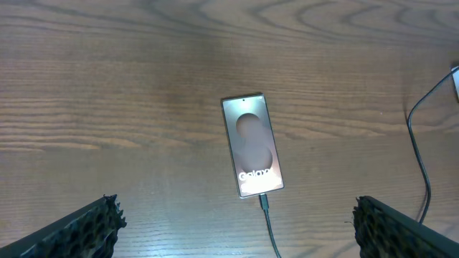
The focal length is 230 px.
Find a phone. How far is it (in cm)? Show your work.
Position in the image: (246, 115)
Opposite edges: (241, 96), (262, 192)
Size in the image = sqrt((262 - 241)**2 + (192 - 96)**2) = 98 px
Physical size ~ 16.3 cm
Depth = focal length * physical size / size in the image = 230 * 16.3 / 98 = 38.3 cm
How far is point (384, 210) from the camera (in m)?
0.08
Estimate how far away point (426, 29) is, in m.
0.52
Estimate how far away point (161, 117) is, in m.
0.37
